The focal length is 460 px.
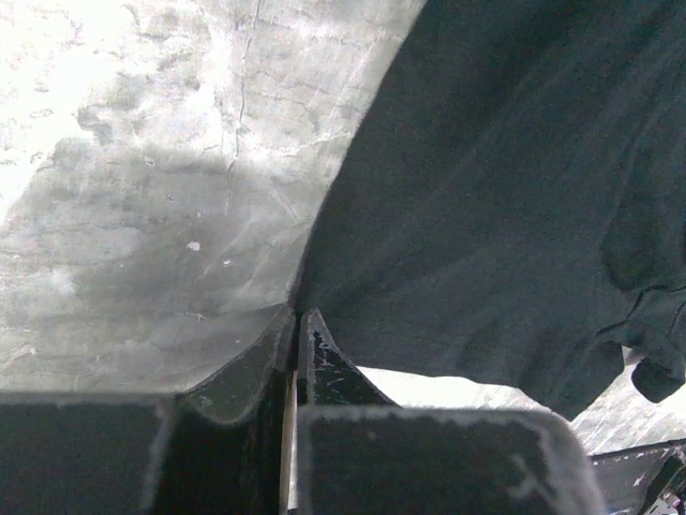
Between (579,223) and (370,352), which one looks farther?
(579,223)

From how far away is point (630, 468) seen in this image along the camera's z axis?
1.191 feet

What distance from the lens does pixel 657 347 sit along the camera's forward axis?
0.882 ft

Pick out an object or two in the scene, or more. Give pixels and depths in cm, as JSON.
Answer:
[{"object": "black cloth", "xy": [531, 193], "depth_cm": 17.9}]

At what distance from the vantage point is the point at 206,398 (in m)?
0.074

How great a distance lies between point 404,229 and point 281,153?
53 millimetres

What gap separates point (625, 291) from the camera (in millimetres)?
233

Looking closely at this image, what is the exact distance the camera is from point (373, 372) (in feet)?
0.602

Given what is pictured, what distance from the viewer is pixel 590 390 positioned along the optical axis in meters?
0.258

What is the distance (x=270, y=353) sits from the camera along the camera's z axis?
10.0cm

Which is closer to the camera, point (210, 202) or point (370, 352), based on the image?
point (210, 202)

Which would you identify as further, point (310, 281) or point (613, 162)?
point (613, 162)

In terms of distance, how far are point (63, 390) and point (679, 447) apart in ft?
1.510

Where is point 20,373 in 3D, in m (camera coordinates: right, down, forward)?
(-0.087, 0.031, 0.119)

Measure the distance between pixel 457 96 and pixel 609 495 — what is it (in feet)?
1.213

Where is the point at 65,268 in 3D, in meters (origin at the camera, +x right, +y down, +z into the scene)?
(-0.070, 0.003, 0.113)

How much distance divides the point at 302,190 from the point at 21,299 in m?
0.079

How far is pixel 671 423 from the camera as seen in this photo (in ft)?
1.186
